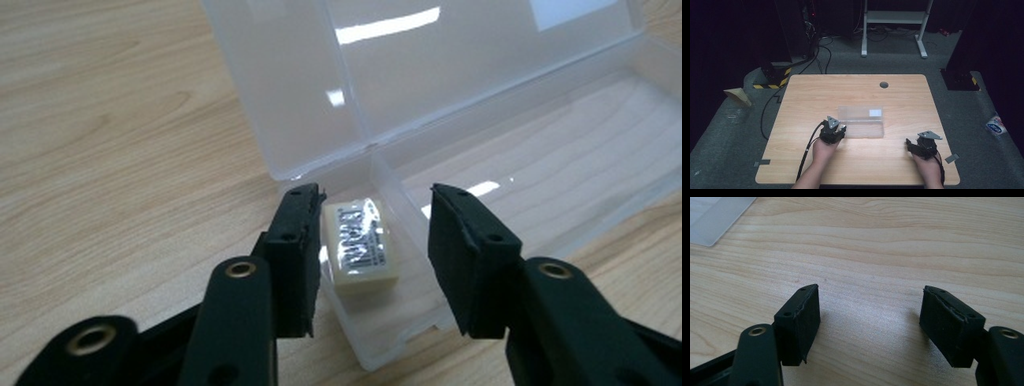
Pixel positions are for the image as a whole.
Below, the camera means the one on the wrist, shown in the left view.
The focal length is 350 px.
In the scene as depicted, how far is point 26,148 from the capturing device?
172 millimetres

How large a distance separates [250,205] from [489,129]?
0.123 meters

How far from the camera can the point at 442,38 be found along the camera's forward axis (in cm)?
15.1

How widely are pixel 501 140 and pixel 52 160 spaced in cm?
21.9

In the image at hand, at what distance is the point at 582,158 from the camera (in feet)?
0.539

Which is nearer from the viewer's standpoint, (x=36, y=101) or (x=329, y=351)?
(x=329, y=351)

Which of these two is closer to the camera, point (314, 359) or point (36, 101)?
point (314, 359)

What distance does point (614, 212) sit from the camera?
14.8cm

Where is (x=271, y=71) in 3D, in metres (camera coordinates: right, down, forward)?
(-0.025, -0.044, 0.126)

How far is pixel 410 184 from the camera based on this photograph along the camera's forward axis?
0.516 ft

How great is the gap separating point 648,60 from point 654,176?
0.091m

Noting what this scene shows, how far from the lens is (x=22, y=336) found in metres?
0.123

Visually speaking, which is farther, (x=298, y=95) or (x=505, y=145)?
(x=505, y=145)

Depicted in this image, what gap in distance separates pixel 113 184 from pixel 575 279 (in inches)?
6.97

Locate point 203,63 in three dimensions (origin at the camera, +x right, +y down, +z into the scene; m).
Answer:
(-0.082, -0.077, 0.206)

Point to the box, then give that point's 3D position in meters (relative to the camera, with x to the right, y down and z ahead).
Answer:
[531,153], at (0.091, -0.019, 0.166)

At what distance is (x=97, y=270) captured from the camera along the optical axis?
0.448 ft

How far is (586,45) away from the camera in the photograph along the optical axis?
0.589ft

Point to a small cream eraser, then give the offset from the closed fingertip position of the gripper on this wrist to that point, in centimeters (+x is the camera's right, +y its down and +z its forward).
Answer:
[361,245], offset (-0.2, 1.1, 1.2)
